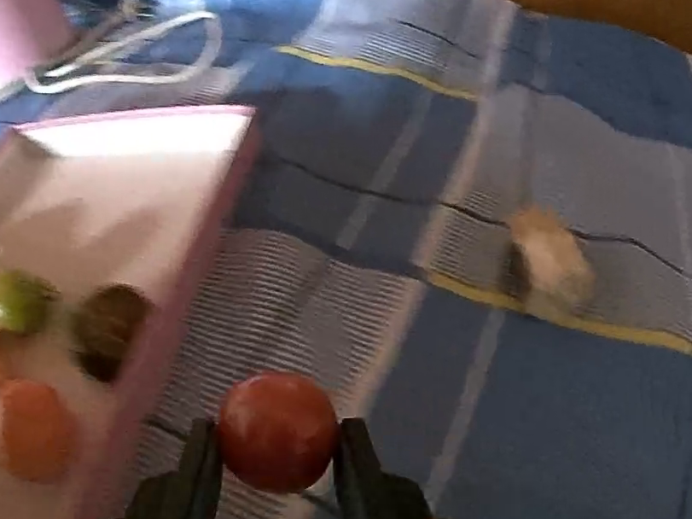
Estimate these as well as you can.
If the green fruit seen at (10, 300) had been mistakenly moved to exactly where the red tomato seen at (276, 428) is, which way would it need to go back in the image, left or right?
left
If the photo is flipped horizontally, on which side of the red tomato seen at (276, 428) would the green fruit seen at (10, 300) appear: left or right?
right
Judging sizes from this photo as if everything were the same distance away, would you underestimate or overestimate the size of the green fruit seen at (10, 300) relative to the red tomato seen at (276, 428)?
underestimate
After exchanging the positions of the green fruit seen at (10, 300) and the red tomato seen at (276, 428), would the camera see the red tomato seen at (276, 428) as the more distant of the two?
yes
